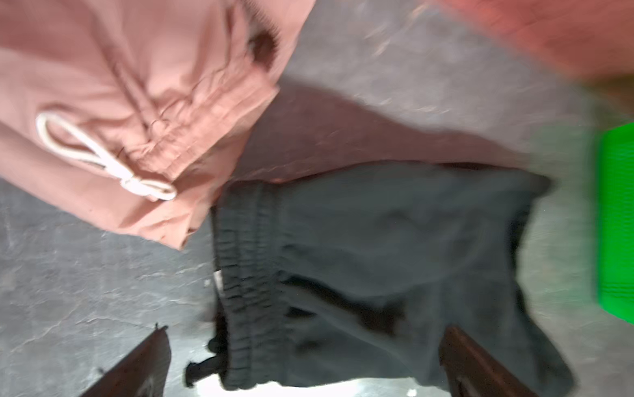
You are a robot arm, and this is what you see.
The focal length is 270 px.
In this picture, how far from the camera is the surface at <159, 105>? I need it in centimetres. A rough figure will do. 20 cm
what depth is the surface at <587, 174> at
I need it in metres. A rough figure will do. 0.51 m
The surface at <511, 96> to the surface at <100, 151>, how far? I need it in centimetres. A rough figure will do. 53 cm
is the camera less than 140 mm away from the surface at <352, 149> nope
